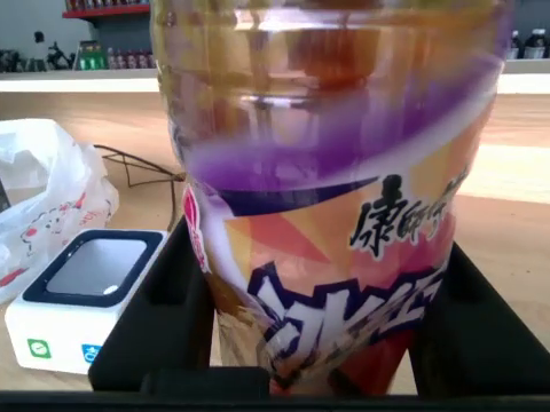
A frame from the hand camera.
the point at (158, 205) rearward offset from the point at (344, 363) - 20 inches
distance between the point at (175, 103) and the point at (158, 205) - 21 inches
the point at (356, 331) camera distance - 3 inches
closest between the point at (17, 378) and the point at (470, 355) - The point at (470, 355)
measured depth of the point at (175, 103) - 3 inches
